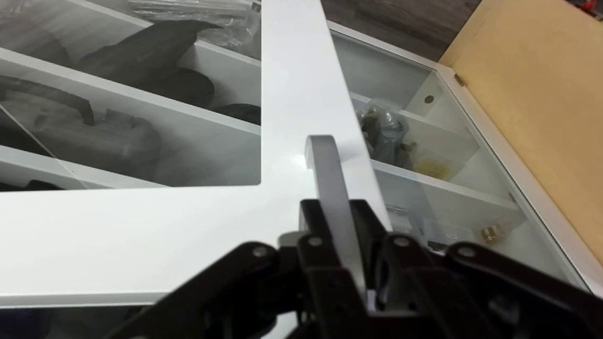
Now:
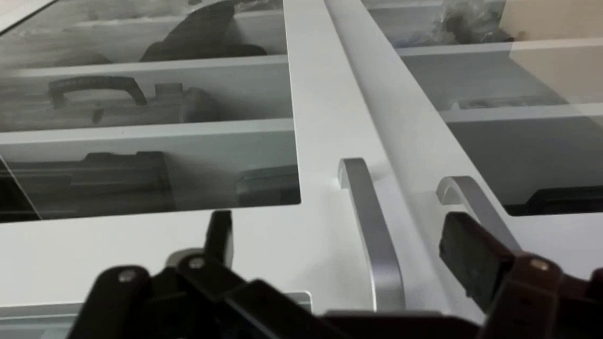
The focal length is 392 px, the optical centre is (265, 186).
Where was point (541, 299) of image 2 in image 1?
on the gripper
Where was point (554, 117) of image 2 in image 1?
hidden
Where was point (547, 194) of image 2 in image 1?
hidden
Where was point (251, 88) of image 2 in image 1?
[195, 137]
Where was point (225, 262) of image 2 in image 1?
on the gripper
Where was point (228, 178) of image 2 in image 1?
hidden
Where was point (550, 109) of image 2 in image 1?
hidden
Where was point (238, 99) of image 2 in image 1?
[181, 141]
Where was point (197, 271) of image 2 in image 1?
on the gripper
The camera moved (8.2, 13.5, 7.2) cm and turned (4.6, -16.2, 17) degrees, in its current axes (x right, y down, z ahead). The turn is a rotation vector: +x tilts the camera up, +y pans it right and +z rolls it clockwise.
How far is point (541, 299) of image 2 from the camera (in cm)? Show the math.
In image 1: it moves with the camera, so can't triangulate
Estimated depth ~ 9.3 cm
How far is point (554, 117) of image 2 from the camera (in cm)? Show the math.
In image 1: hidden, so can't triangulate
Estimated depth ~ 43.8 cm
